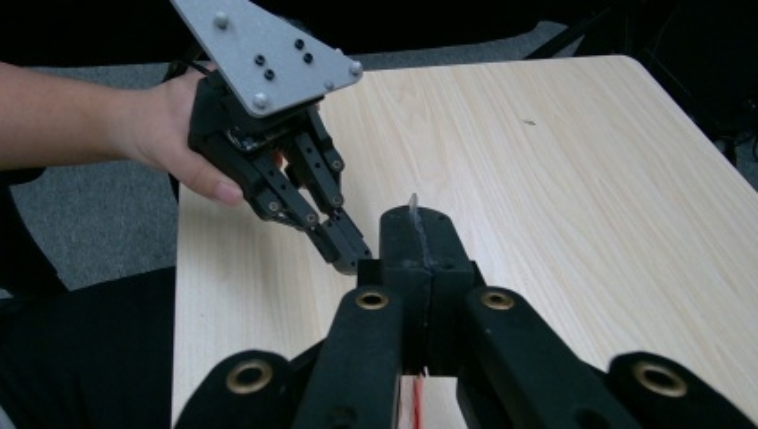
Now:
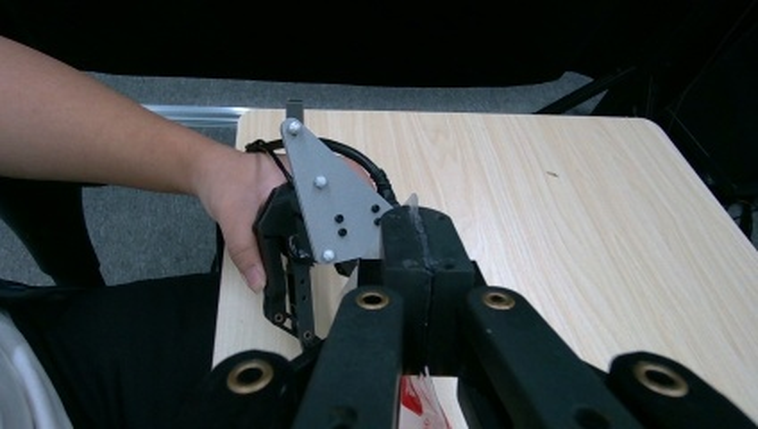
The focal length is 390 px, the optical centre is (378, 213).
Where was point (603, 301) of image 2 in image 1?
[591, 250]
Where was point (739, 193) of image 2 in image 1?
[721, 129]
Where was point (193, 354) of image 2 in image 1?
[161, 355]
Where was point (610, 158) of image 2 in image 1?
[589, 99]
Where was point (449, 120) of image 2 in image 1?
[415, 76]
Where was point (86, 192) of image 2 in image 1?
[51, 196]
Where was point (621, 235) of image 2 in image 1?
[606, 179]
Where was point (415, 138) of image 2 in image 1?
[379, 98]
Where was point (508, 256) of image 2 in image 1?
[488, 214]
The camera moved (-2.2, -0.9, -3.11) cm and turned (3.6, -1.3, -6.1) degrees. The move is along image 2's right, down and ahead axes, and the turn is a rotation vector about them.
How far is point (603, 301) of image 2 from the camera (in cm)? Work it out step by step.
Match in image 1: (591, 250)
Lens distortion: small
Corrected for the turn = (591, 250) rotated by (-3.6, 1.3, 6.1) degrees = (598, 299)
Disparity in x = 598 - 603 = -5 px, too small to triangulate
Estimated depth ≈ 38.6 cm
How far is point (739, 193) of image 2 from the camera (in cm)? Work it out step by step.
Match in image 1: (721, 129)
Lens distortion: small
Corrected for the turn = (721, 129) rotated by (-3.6, 1.3, 6.1) degrees = (740, 190)
Disparity in y = 190 - 193 = -3 px, too small to triangulate
Estimated depth ≈ 129.1 cm
